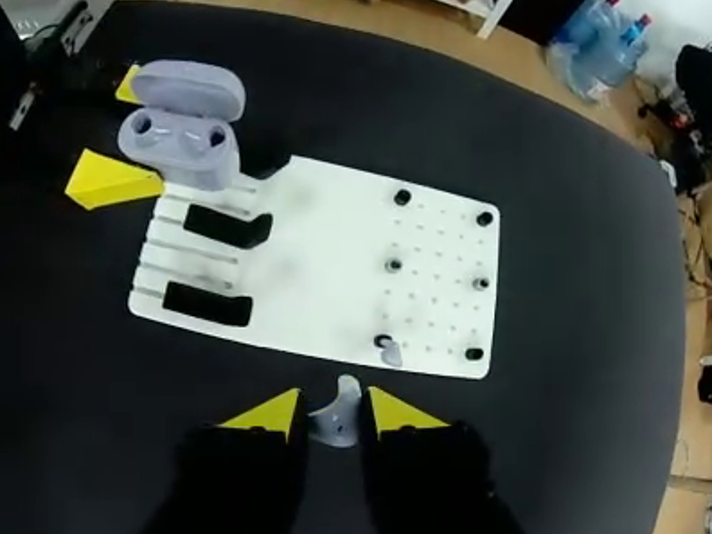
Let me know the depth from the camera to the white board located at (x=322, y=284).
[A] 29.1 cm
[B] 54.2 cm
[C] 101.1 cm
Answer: A
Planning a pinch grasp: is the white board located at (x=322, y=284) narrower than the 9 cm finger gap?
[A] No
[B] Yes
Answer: A
